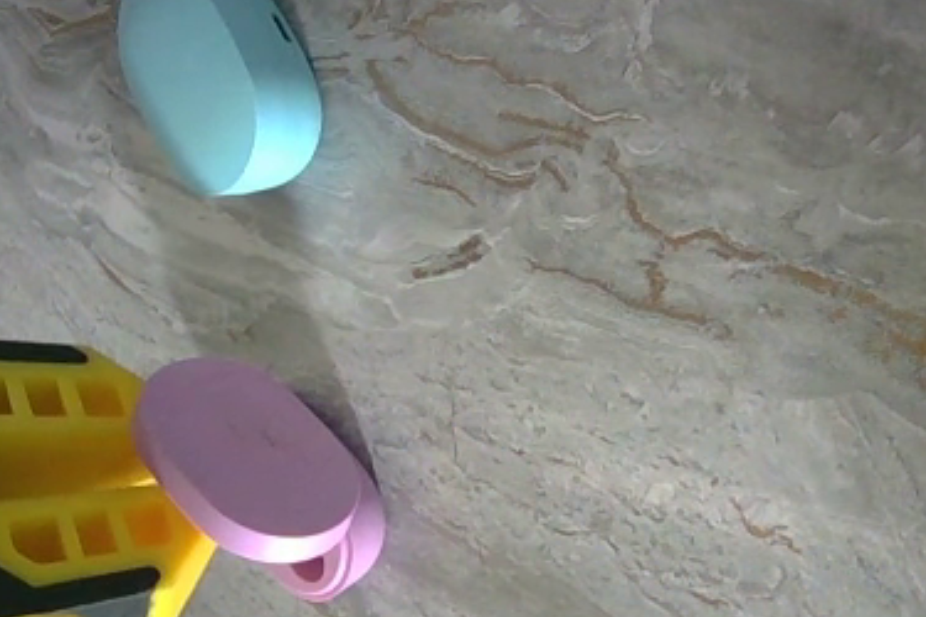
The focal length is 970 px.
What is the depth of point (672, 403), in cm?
19.5
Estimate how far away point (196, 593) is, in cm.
30.7
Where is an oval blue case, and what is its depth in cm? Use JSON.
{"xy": [216, 72], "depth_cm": 21.8}
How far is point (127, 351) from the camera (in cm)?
30.4
